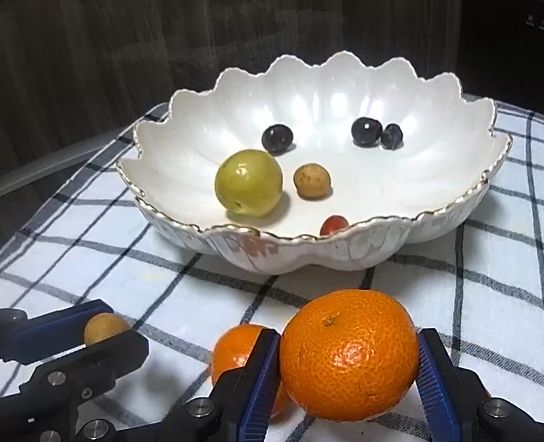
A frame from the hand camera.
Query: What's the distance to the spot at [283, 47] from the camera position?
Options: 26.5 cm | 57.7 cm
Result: 57.7 cm
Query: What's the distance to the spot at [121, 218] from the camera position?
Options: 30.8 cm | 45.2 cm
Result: 30.8 cm
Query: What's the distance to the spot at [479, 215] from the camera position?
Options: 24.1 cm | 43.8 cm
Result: 24.1 cm
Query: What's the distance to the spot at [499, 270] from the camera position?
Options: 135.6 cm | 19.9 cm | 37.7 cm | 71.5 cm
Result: 19.9 cm
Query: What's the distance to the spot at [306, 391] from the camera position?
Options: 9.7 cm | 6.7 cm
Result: 9.7 cm
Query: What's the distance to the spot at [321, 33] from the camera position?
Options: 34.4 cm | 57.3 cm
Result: 57.3 cm
